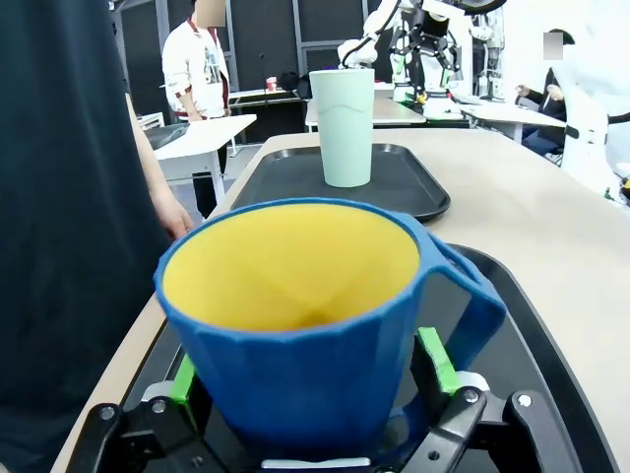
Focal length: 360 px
(1) Discarding the one that sits lower in the picture, which of the blue mug or the green cup is kept?
Solution: the green cup
(2) Would the blue mug need a longer hook than the green cup to pull it in to the camera?
Solution: no
